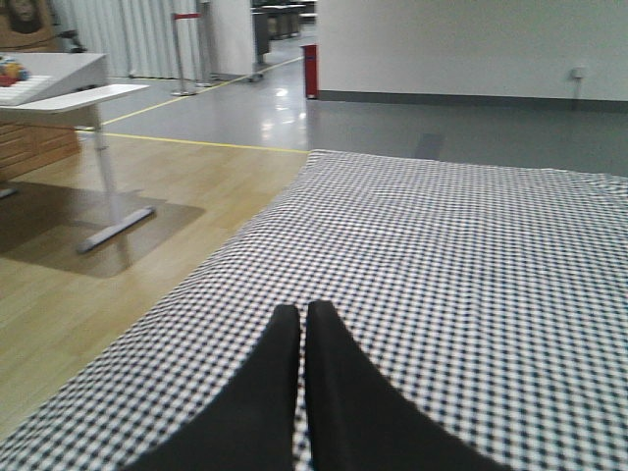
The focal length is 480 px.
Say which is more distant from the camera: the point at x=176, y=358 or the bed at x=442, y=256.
Farther: the bed at x=442, y=256
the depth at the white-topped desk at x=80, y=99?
The depth is 2.09 metres.
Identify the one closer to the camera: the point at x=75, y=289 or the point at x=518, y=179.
Looks like the point at x=518, y=179.
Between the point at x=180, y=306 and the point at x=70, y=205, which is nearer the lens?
The closer one is the point at x=180, y=306.
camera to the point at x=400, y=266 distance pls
About 1.01 metres from the camera.
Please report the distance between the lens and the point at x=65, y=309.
About 1.89 metres.
